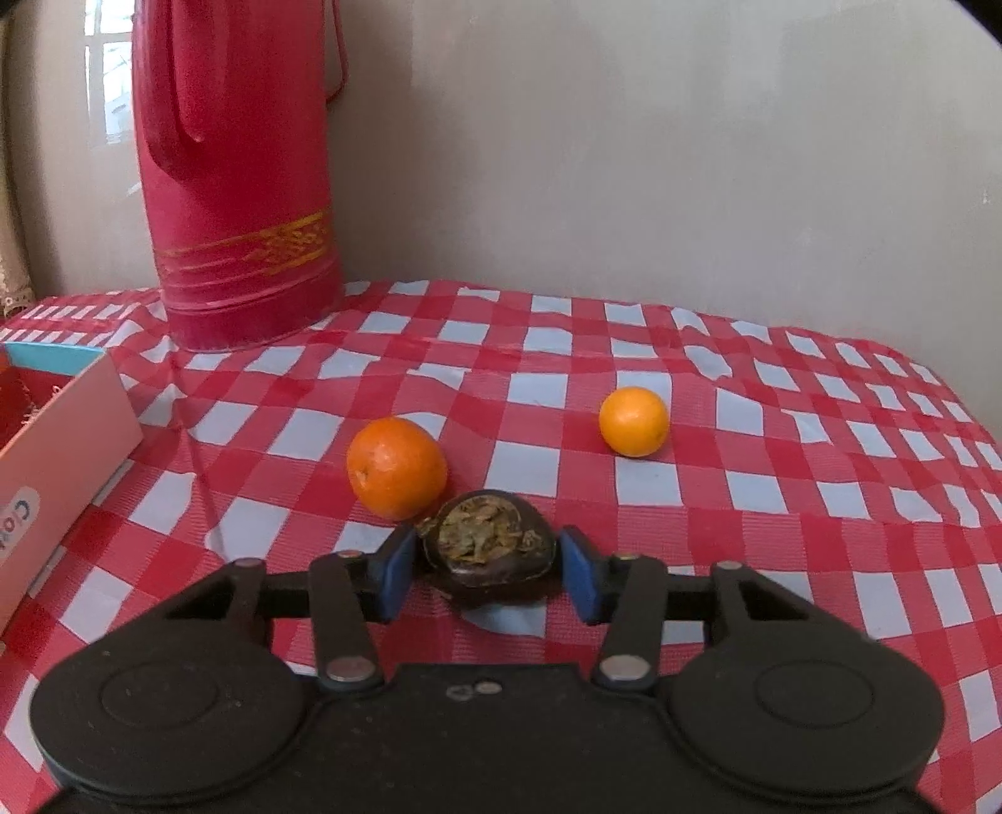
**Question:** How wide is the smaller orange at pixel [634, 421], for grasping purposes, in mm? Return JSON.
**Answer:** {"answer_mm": 33}

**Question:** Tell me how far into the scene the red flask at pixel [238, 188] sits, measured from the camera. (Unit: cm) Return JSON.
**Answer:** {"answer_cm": 22.9}

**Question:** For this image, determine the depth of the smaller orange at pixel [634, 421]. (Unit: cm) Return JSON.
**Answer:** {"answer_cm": 19.6}

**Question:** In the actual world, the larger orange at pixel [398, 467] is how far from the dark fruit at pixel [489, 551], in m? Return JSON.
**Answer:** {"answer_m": 0.054}

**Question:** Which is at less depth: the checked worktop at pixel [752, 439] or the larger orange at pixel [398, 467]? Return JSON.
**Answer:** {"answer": "larger orange"}

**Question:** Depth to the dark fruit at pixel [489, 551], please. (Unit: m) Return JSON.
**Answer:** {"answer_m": 0.122}

